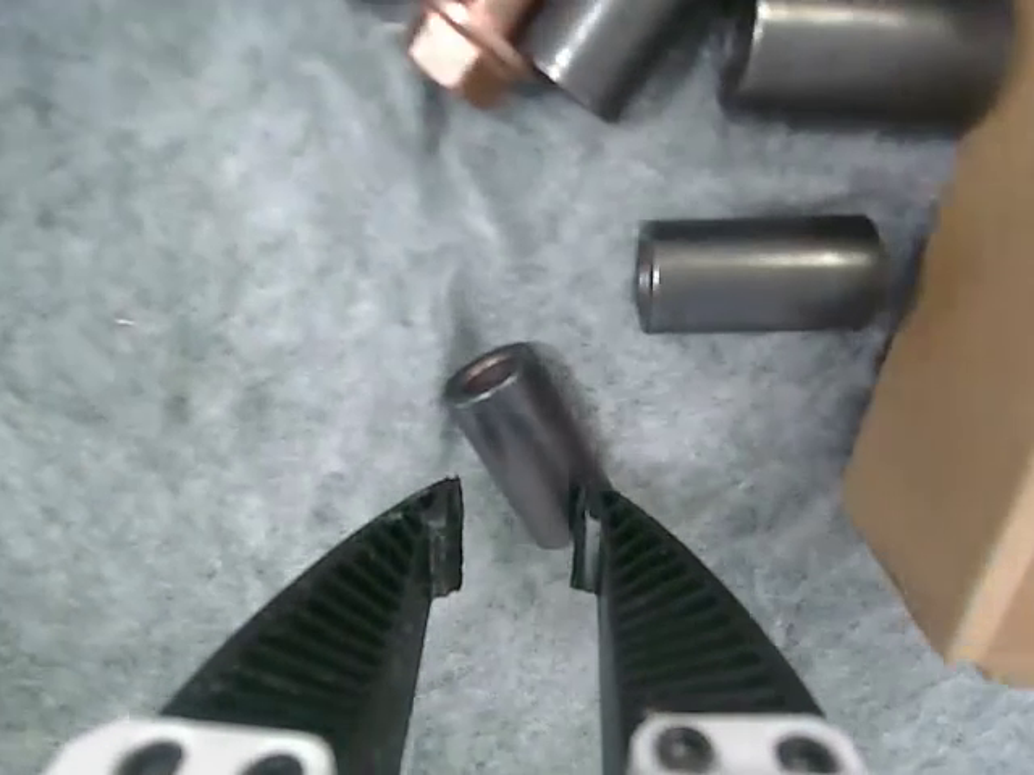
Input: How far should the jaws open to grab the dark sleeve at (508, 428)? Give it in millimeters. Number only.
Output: 20
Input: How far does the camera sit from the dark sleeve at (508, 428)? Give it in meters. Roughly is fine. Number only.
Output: 0.13
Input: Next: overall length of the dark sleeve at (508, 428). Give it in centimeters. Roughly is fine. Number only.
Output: 3
